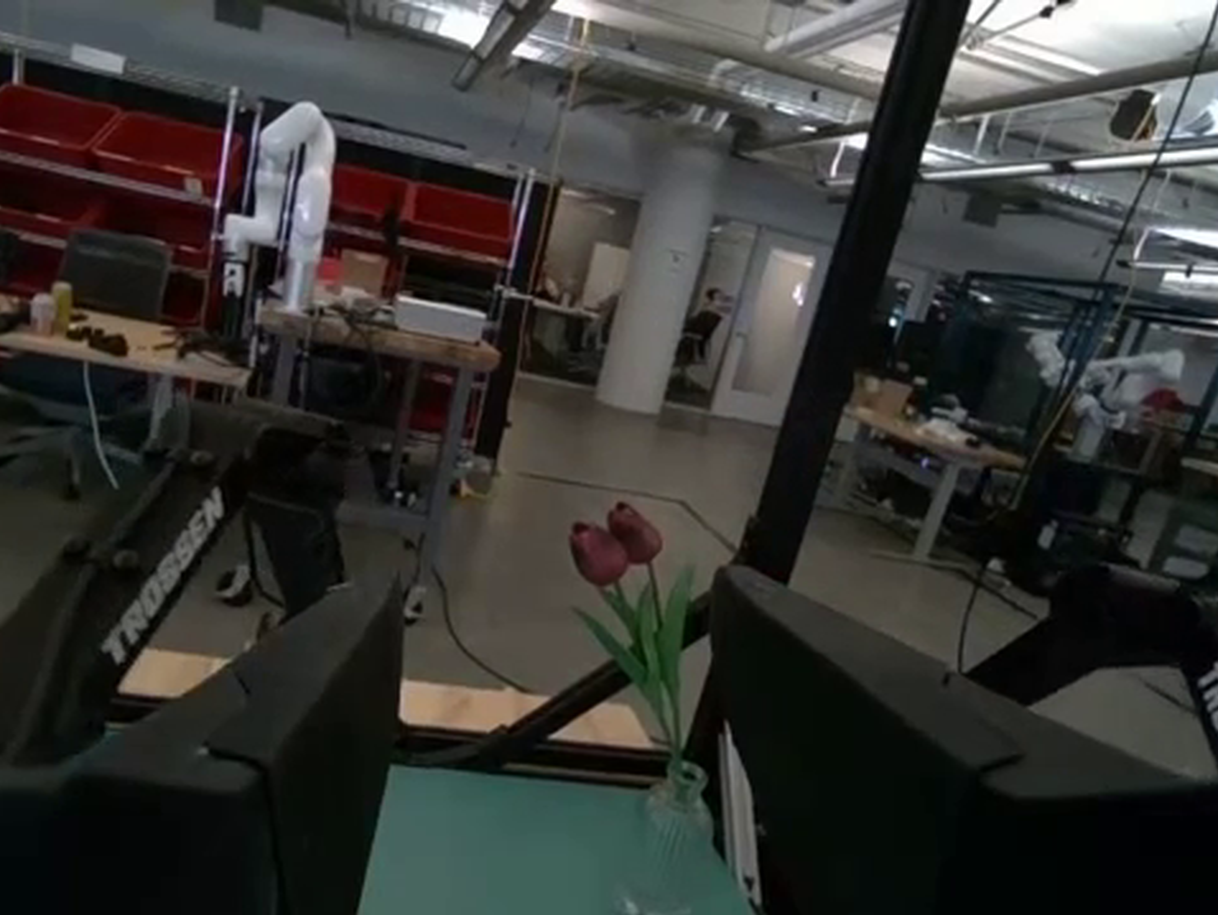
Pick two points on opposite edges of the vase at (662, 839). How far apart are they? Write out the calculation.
True span: about 6.7 cm
Endpoints: (634, 832), (708, 852)
Apparent span = sqrt((708 - 634)^2 + (852 - 832)^2) = 77 px
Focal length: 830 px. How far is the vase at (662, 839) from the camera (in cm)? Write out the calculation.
Depth = focal length * true span / apparent span = 830 * 6.7 / 77 = 72.2 cm
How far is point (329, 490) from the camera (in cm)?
46.6
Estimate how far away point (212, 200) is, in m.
3.82
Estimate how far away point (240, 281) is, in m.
2.75
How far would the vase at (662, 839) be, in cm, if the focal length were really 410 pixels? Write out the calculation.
Depth = focal length * true span / apparent span = 410 * 6.7 / 77 = 35.7 cm
